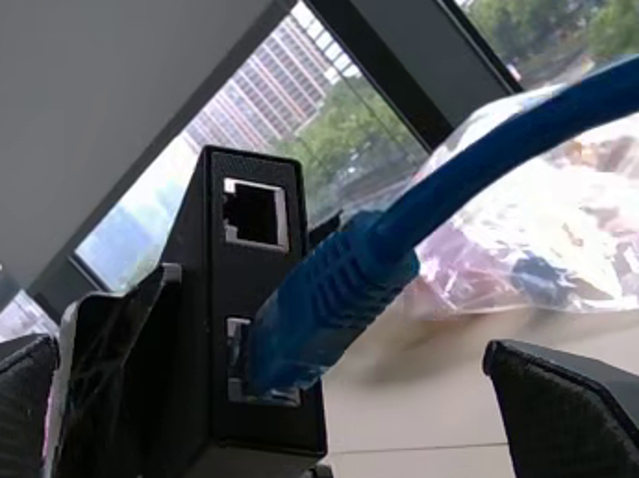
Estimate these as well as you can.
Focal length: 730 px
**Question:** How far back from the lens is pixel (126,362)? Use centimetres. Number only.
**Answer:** 13.6

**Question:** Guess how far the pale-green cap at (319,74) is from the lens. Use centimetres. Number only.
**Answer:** Not in this picture.

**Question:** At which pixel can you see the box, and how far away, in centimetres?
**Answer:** (236,356), 11.2 centimetres

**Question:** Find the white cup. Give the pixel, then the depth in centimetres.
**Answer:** White cup not found.

